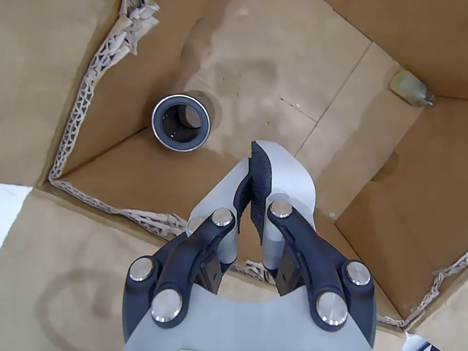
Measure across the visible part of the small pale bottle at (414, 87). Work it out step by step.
Actual size ≈ 2.8 cm
Opposite edges: (404, 101), (420, 80)
Size in the image = √((420 − 404)² + (101 − 80)²) = 26 px
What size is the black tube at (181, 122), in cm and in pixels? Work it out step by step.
Actual size ≈ 5.2 cm
Opposite edges: (151, 122), (210, 122)
Size in the image = 210 − 151 = 59 px
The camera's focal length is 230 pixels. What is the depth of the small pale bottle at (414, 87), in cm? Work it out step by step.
Depth = focal length × actual size ÷ size in the image = 230 × 2.8 ÷ 26 = 24.8 cm
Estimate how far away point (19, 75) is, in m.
0.092
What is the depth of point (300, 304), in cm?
6.1
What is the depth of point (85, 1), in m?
0.088
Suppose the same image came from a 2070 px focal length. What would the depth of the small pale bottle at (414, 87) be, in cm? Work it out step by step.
Depth = focal length × actual size ÷ size in the image = 2070 × 2.8 ÷ 26 = 222.9 cm
